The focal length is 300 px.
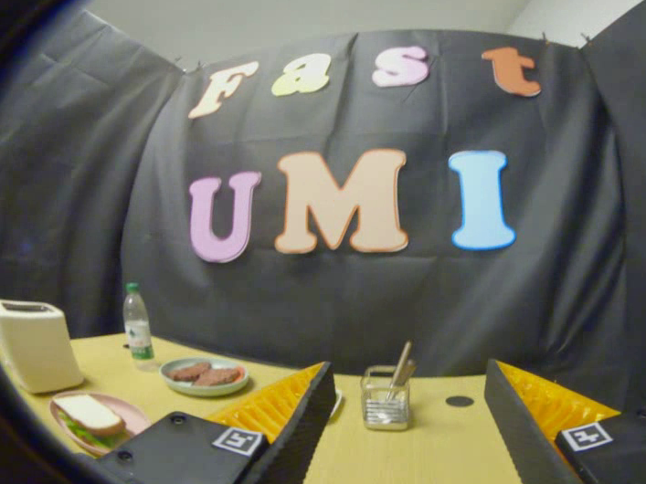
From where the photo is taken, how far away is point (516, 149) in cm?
67.7

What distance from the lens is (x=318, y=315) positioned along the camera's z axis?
0.776 m

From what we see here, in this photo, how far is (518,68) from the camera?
2.321ft

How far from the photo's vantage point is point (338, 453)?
1.045ft

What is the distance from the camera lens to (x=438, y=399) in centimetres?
45.6

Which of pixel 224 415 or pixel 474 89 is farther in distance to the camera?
pixel 474 89

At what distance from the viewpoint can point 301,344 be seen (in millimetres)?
779

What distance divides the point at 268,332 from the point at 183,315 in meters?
0.344

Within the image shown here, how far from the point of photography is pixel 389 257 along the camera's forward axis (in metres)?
0.746

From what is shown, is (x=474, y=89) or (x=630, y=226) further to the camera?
(x=474, y=89)

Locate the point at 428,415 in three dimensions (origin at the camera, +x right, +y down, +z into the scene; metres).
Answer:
(0.154, 0.339, 0.405)

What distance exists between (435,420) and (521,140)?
842 millimetres

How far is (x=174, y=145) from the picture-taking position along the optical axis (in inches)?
40.75

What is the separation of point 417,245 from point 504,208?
0.860 feet

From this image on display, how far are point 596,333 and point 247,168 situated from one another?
3.875ft

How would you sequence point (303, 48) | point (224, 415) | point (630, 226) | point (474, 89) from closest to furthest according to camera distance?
1. point (224, 415)
2. point (630, 226)
3. point (474, 89)
4. point (303, 48)

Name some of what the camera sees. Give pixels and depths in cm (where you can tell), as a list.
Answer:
- cream toaster (35, 343)
- bread slice (90, 413)
- wooden table (418, 475)
- pale green plate (206, 386): 49.2 cm
- pink plate (133, 413)
- clear glass holder (386, 399)

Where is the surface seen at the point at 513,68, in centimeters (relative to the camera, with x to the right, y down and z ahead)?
(59.2, -71.4, 71.3)
